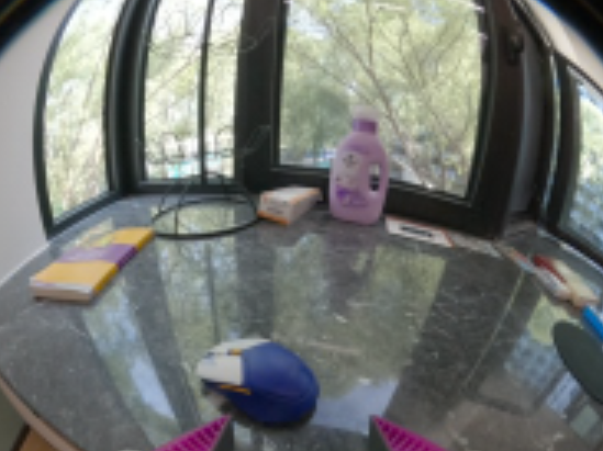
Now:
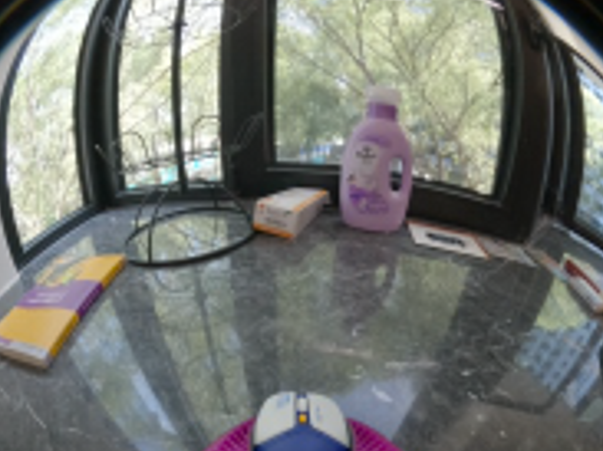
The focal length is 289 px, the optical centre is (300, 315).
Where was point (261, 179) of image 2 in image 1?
[266, 177]
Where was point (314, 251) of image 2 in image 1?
[306, 237]
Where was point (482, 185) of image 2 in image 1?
[456, 189]
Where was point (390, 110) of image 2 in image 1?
[371, 125]
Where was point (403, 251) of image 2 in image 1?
[379, 240]
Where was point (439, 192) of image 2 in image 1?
[410, 192]
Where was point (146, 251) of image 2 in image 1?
[170, 228]
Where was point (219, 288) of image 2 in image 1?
[229, 253]
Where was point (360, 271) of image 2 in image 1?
[338, 249]
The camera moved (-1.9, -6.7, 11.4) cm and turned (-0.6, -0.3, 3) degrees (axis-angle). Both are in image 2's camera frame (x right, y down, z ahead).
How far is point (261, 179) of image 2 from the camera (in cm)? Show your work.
Match in image 1: (266, 177)
Lens distortion: too large to triangulate
Depth ~ 58.6 cm
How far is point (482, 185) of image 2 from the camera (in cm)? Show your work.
Match in image 1: (456, 189)
Lens distortion: too large to triangulate
Depth ~ 52.9 cm
